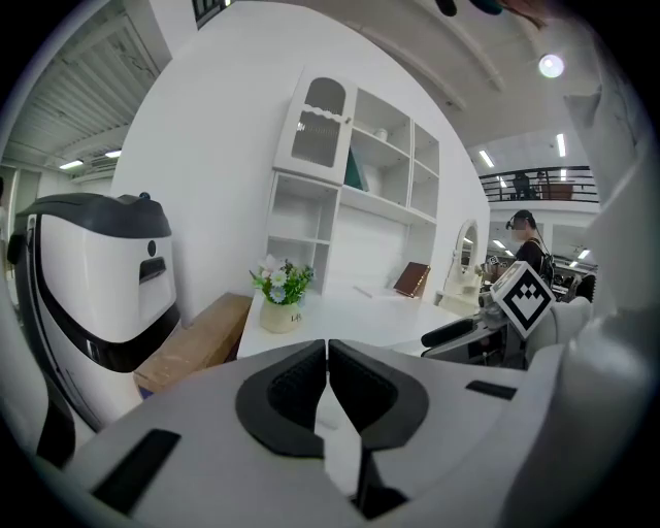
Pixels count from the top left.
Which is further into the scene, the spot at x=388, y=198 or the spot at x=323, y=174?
The spot at x=388, y=198.

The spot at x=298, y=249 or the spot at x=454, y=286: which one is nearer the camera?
The spot at x=298, y=249.

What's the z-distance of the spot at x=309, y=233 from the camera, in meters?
0.866 m.

